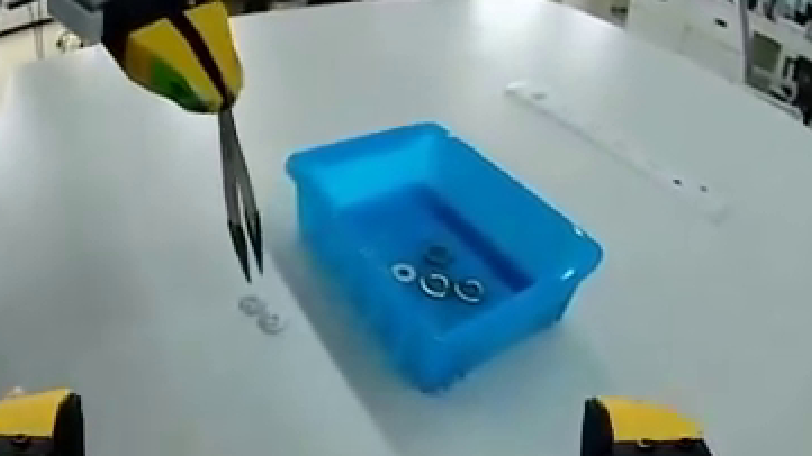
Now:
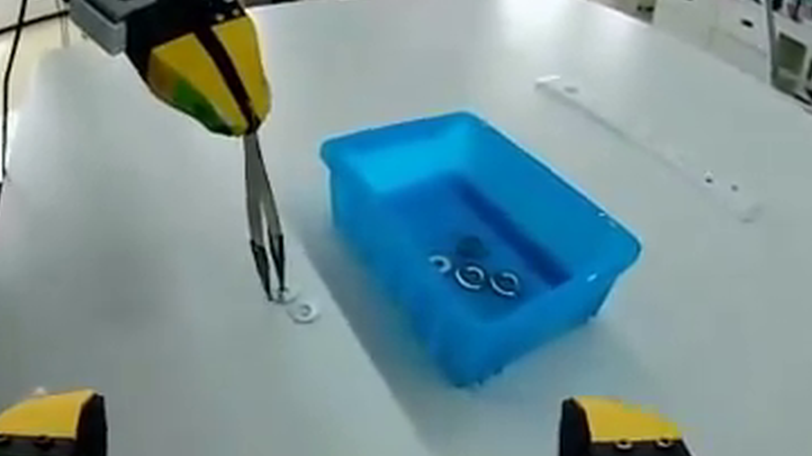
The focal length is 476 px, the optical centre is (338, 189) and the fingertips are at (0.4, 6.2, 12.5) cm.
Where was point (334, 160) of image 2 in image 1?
[299, 174]
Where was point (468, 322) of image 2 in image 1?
[433, 329]
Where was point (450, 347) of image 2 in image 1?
[416, 353]
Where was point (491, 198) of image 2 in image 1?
[456, 208]
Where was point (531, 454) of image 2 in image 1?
out of view
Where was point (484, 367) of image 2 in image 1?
[449, 372]
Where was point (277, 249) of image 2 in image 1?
[254, 232]
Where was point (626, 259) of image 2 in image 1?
[588, 264]
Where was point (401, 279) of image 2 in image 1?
[366, 290]
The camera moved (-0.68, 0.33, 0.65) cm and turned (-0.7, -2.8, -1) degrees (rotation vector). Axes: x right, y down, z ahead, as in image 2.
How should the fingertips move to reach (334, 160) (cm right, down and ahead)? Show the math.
Same point in image 1: (299, 174)
Lens distortion: small
Corrected for the turn = (299, 174) rotated by (0.7, 2.8, 1) degrees = (323, 168)
Shift in x = 323 - 334 = -11 px
Pixels from centre = 323 - 338 = -15 px
Depth = (focal length × move right - pixels from centre × move ahead) / shift = (476 × (-0.68) - (-15) × 0.65) / (-11) = (-323.68 - (-9.75)) / (-11) = -313.93 / (-11) = 28.5 cm
Right of the camera = (x - centre x) × depth / focal length = (334 - 338) × 28.5 / 476 = -0.2 cm
Down from the camera = (y - centre y) × depth / focal length = (160 - 189) × 28.5 / 476 = -1.7 cm
From the fingertips = (right, down, depth) - fingertips = (-0.2, -1.7, 28.5) - (0.4, 6.2, 12.5) = (-0.6, -7.9, 16.0) cm
Between the fingers? no
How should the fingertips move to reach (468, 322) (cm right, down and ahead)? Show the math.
Same point in image 1: (433, 329)
Lens distortion: too large to triangulate
Estimated depth ≈ 18.4 cm
Right of the camera ≈ 5.3 cm
Down from the camera ≈ 5.4 cm
From the fingertips = (right, down, depth) - fingertips = (5.3, 5.4, 18.4) - (0.4, 6.2, 12.5) = (4.9, -0.8, 5.9) cm
Between the fingers? no
